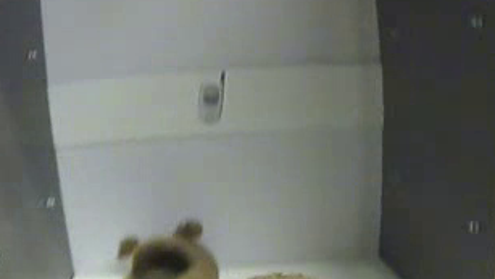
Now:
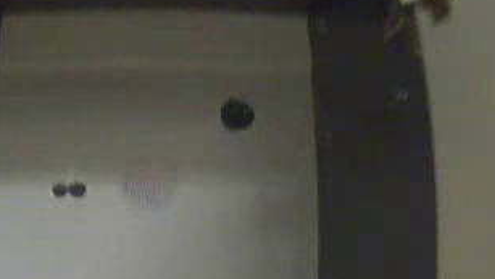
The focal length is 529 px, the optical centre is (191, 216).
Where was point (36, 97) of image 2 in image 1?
out of view
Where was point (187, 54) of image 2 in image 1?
out of view
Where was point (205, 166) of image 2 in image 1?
out of view
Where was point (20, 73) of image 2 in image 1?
out of view
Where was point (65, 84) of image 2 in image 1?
out of view
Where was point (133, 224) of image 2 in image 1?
out of view
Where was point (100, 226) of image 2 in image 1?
out of view
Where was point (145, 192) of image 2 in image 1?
out of view
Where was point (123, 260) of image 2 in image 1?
[181, 26]
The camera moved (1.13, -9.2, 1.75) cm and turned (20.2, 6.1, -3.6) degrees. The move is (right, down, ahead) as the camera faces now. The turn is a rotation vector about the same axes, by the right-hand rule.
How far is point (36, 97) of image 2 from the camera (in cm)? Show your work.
Same point in image 1: out of view, so can't triangulate
Depth by eye ≈ 56.5 cm
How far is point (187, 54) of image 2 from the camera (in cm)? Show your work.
Same point in image 1: out of view, so can't triangulate
Depth by eye ≈ 58.2 cm
